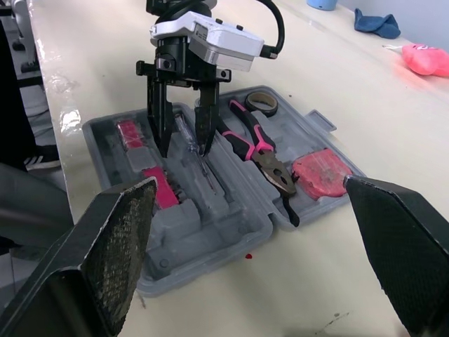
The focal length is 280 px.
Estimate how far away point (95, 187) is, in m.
0.260
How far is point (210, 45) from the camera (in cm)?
19.3
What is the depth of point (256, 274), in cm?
22.1
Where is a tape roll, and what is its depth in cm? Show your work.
Pixel: (264, 102)
Endpoints: (245, 97), (277, 108)
Span in pixels = √((277 - 245)² + (108 - 97)²) = 34 px
Physical span ≈ 4.3 cm
Depth = focal length × physical span / span in pixels = 280 × 4.3 / 34 = 35.4 cm
